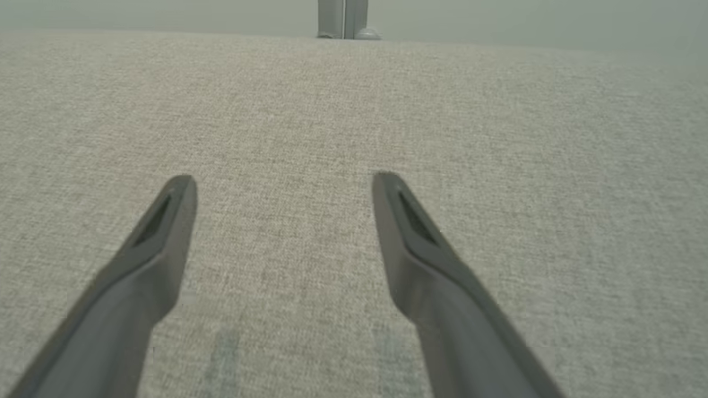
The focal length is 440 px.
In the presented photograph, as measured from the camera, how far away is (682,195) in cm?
20.2

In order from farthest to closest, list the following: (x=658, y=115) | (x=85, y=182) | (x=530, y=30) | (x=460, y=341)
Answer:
(x=530, y=30) > (x=658, y=115) > (x=85, y=182) > (x=460, y=341)

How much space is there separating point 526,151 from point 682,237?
0.208 ft

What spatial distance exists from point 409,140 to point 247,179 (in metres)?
0.080

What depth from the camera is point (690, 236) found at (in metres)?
0.186

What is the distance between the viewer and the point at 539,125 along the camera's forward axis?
23.6 centimetres

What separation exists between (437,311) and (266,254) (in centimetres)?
9.2

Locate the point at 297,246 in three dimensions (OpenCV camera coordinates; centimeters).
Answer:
(-2.1, 1.7, 16.5)

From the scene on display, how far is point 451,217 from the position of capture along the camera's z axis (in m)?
0.182

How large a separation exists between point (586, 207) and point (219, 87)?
191 millimetres

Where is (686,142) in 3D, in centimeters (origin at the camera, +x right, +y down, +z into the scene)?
(15.5, -2.7, 23.4)

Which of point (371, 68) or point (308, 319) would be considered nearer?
point (308, 319)

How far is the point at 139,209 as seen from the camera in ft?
0.561

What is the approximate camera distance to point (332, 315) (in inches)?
5.78

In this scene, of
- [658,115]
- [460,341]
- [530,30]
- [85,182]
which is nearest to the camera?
[460,341]

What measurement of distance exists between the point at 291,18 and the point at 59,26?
41.3 cm

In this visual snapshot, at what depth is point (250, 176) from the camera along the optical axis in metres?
0.190

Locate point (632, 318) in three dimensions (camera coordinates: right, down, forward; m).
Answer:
(0.084, 0.036, 0.157)

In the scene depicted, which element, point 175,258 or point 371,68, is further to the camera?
point 371,68

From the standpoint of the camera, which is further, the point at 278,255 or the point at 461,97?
the point at 461,97

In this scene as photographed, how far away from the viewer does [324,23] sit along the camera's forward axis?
640 millimetres

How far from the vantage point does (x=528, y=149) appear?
219 mm

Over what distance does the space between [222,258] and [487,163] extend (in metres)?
0.122
